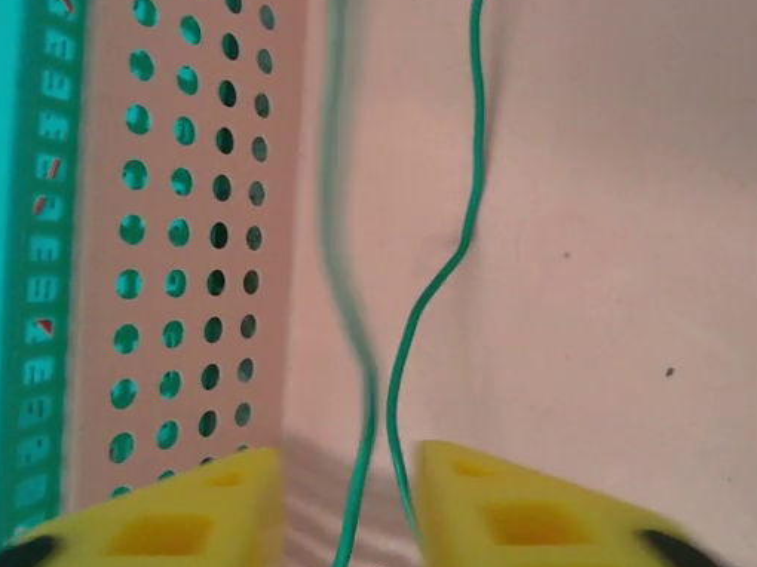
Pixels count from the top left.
TCP line-up move for the pink basket at (184, 190) (cm): left: 4.7; up: 1.5
TCP approach distance the pink basket at (184, 190) (cm): 9.4
